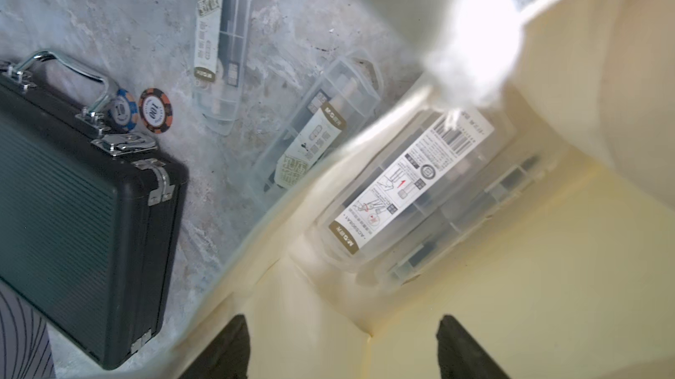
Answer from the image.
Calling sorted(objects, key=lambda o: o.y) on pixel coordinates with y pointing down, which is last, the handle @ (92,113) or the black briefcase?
the black briefcase
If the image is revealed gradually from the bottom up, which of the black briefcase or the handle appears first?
the black briefcase
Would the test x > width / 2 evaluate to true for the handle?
no
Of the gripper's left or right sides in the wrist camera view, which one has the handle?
left
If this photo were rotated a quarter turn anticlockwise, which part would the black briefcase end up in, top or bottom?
bottom
